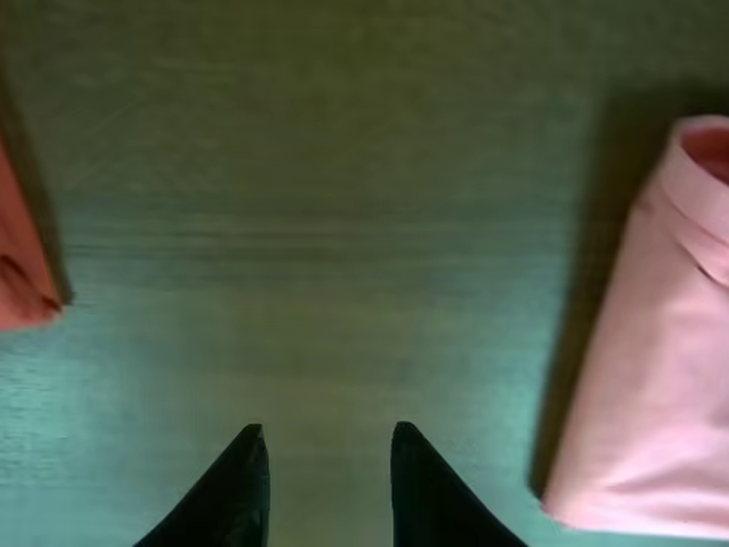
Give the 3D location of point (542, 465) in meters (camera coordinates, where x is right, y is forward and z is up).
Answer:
(0.099, 0.280, -0.107)

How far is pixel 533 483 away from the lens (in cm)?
28.5

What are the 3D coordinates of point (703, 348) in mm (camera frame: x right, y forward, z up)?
(152, 228, -34)

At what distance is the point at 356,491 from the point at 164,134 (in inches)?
8.47

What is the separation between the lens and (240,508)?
2.70 inches

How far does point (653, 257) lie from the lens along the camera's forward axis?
8.75 inches

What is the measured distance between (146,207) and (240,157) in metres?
0.050

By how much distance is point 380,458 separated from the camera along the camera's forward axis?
27.4cm

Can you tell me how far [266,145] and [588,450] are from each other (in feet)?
0.717

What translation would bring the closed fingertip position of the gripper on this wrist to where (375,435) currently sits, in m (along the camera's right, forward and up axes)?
(0.013, 0.173, -0.054)

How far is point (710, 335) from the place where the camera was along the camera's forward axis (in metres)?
0.226

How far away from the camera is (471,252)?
0.764 feet

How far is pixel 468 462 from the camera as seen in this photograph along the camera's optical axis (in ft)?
0.910

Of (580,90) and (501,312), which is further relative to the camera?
(501,312)

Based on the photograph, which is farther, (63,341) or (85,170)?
(63,341)

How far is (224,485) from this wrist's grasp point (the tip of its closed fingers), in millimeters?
31

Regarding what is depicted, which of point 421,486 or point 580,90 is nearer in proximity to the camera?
point 421,486

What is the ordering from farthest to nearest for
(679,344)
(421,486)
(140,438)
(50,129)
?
(140,438) > (679,344) > (50,129) > (421,486)

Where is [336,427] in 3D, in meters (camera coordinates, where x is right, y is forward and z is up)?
(-0.015, 0.265, -0.083)

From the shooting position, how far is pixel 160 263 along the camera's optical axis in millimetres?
228

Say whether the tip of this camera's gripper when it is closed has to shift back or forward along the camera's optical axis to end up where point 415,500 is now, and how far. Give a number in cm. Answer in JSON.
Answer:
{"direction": "back", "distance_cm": 2.4}

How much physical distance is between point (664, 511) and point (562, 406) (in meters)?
0.078

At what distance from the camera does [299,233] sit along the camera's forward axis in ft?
0.741

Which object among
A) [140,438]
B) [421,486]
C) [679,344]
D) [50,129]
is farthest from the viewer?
[140,438]

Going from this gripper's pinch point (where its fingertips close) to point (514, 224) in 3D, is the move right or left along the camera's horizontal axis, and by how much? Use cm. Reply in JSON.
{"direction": "right", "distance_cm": 7.5}

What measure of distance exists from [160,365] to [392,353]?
0.391 feet
